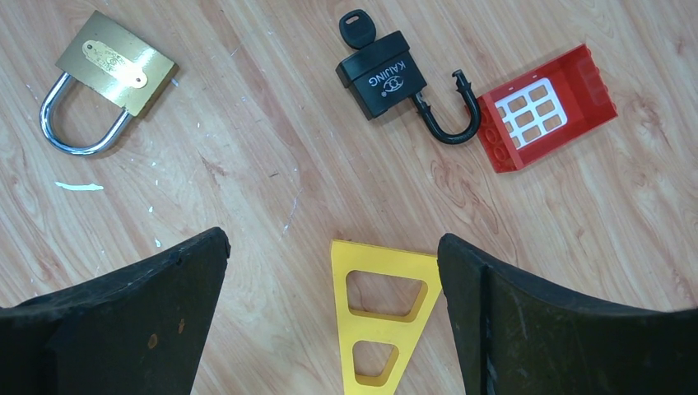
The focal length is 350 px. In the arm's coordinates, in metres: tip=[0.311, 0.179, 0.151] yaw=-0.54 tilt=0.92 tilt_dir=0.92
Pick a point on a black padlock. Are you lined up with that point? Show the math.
Black padlock: pixel (379, 73)
Going straight down, the gripper lands at: (315, 224)
Offset right in the image: about 0.046 m
Offset up in the image: about 0.112 m
Image right, in the arm's axes = (cos(yaw), sin(yaw)) = (cos(-0.54), sin(-0.54)) = (0.858, -0.514)
Image up, in the arm's axes = (-sin(yaw), cos(yaw)) = (0.514, 0.858)
Move = offset right * image right + offset up * image up = 0.046 * (0.858, -0.514) + 0.112 * (0.514, 0.858) = (0.097, 0.072) m
New position = tip + move = (0.311, 0.179) + (0.097, 0.072) = (0.408, 0.251) m
Length of the move = sqrt(0.097^2 + 0.072^2) = 0.121 m
Lined up (within 0.02 m)? 0.121 >= 0.02, so no
